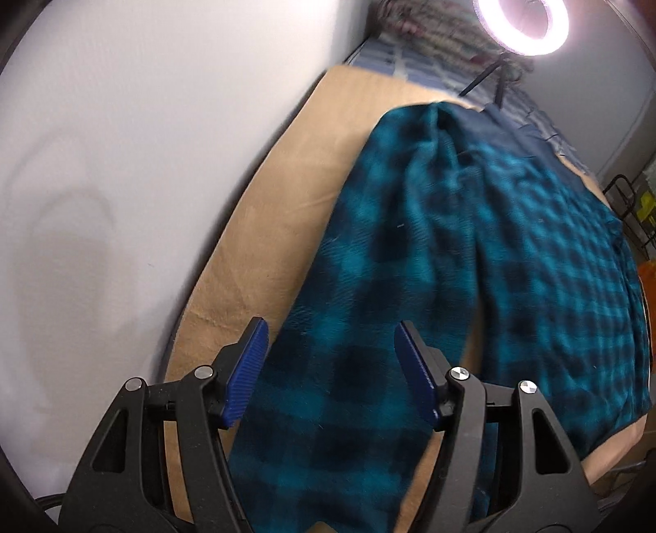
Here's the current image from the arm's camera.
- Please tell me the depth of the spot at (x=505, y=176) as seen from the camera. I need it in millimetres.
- ~253mm
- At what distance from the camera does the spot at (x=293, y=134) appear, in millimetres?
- ~265mm
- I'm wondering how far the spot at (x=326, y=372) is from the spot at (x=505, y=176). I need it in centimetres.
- ~30.6cm
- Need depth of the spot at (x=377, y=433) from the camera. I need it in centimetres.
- ~12.8cm
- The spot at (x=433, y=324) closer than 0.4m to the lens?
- Yes
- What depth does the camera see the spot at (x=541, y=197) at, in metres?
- ~0.243m
